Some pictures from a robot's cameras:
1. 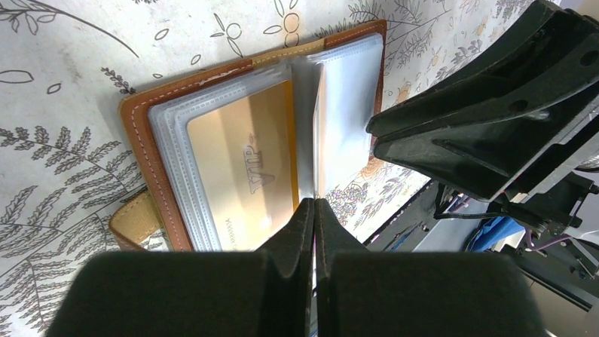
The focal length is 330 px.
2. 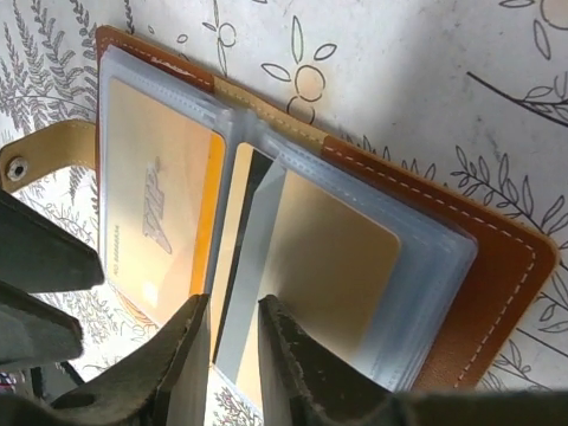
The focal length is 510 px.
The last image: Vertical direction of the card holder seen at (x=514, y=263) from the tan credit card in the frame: down
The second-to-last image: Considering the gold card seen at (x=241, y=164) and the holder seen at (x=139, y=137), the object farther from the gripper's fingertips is the holder.
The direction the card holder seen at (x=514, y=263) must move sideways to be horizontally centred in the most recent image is left.
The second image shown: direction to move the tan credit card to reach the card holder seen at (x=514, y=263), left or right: right
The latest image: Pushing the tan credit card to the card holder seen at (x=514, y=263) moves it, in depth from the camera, closer
